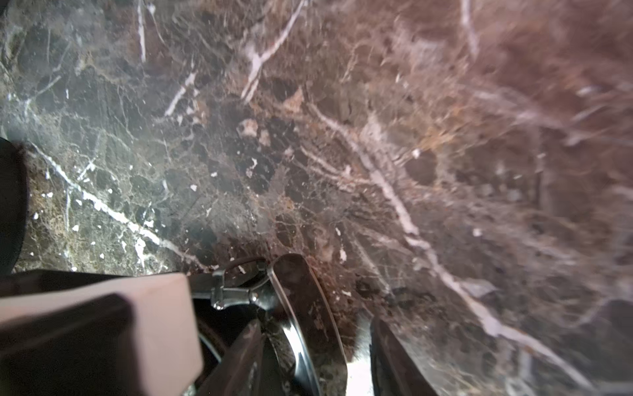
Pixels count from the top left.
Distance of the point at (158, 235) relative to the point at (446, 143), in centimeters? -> 20.6 centimeters
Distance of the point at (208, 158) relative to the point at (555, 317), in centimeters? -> 21.0 centimeters
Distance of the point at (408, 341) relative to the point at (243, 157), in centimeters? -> 14.2 centimeters
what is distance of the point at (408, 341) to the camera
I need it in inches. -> 4.6 inches
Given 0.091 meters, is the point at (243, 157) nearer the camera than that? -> nope
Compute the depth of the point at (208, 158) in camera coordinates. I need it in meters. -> 0.162 meters
